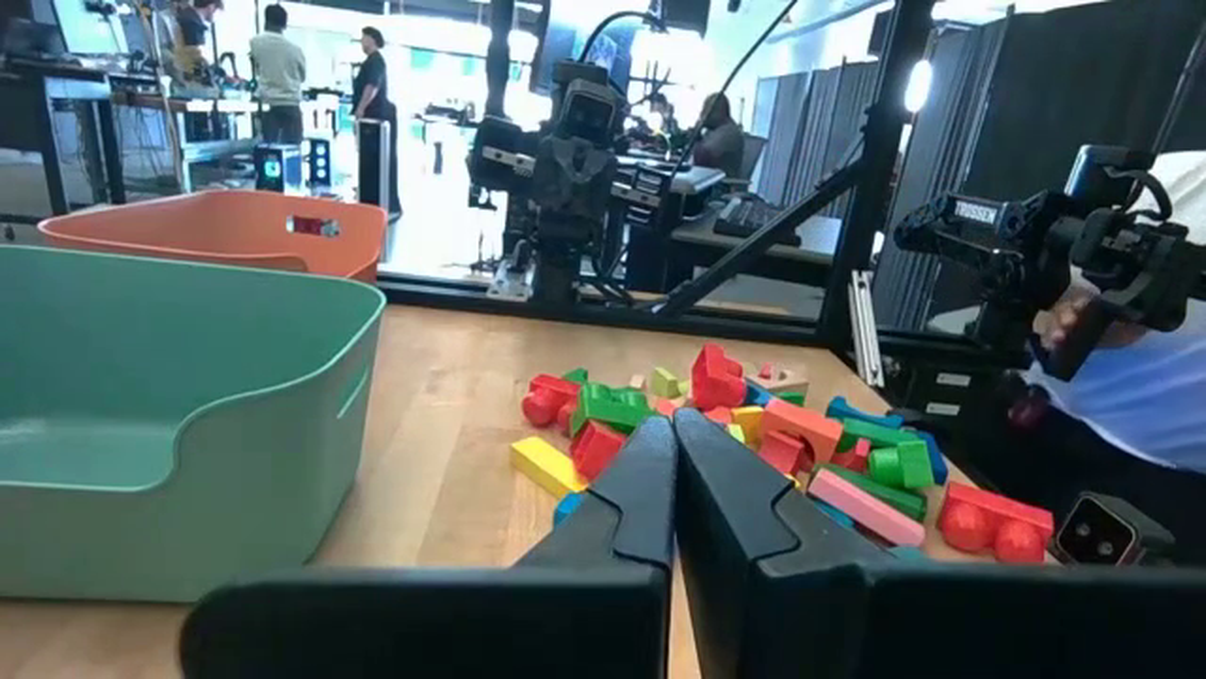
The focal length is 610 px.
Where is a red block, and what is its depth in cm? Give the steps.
Pixel: (986, 521)
Opposite edges: (989, 548), (1003, 497)
Apparent size = sqrt((1003 - 989)**2 + (548 - 497)**2) = 53 px
Real size ~ 3.6 cm
Depth = focal length * real size / apparent size = 610 * 3.6 / 53 = 41.4 cm
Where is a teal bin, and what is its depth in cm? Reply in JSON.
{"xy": [185, 368], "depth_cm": 41.3}
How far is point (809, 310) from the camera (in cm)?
86.8
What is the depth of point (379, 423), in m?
0.47
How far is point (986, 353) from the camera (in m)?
0.78
